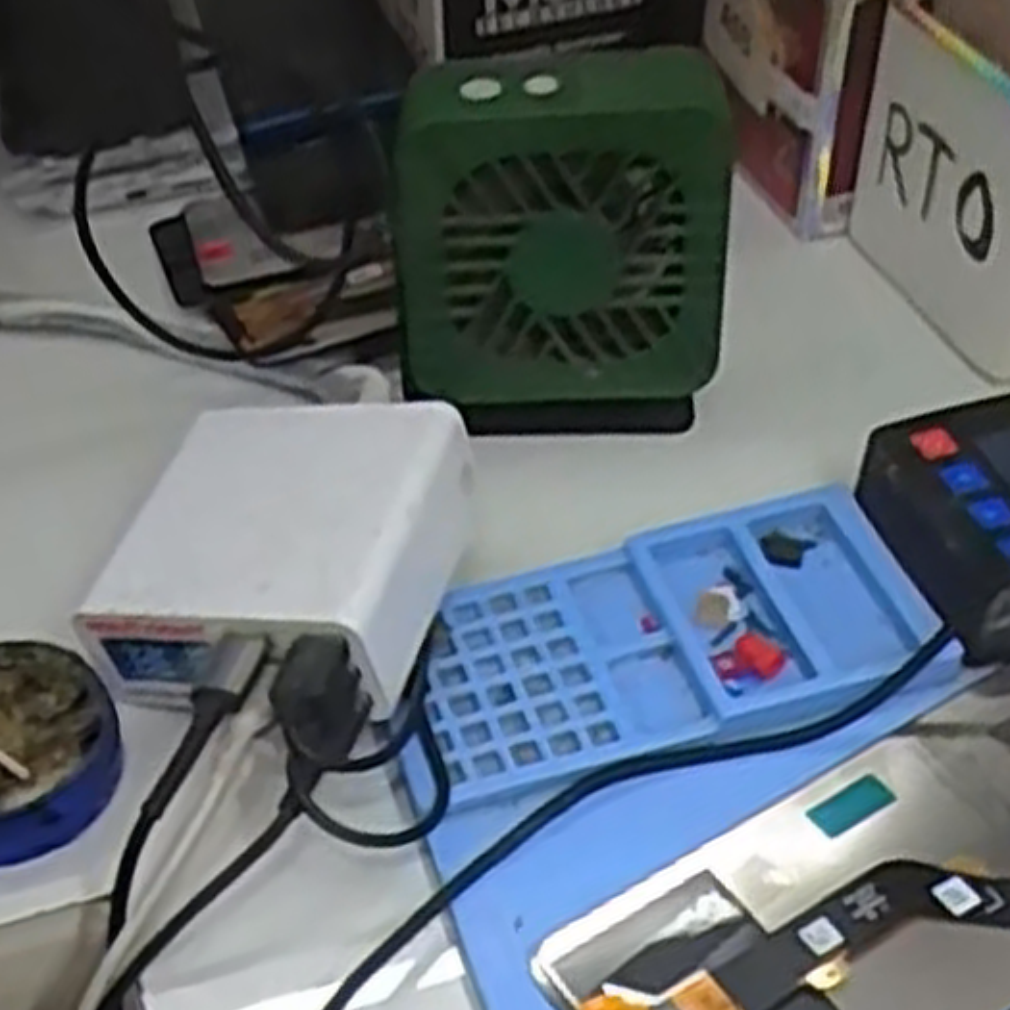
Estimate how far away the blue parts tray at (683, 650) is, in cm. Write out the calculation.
Edges: (429, 713), (913, 583)
True size ≈ 13.6 cm
Apparent size = √((913 - 429)² + (713 - 583)²) = 501 px
Focal length ≈ 1490 px
Depth = focal length · true size / apparent size = 1490 · 13.6 / 501 = 40.4 cm
